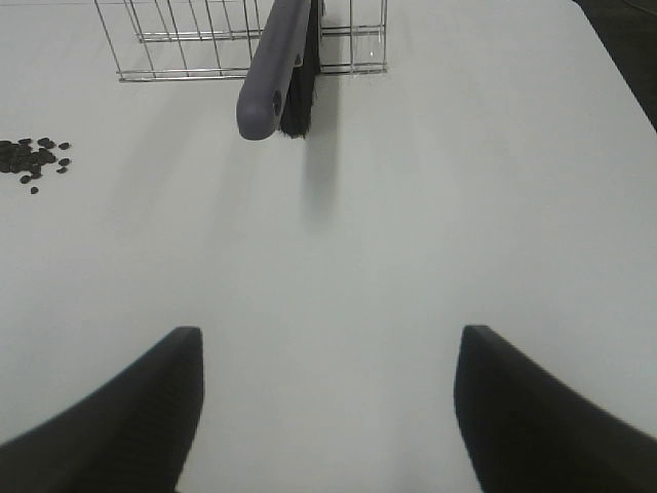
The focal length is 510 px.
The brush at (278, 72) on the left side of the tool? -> yes
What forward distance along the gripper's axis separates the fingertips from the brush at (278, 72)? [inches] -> 10.8in
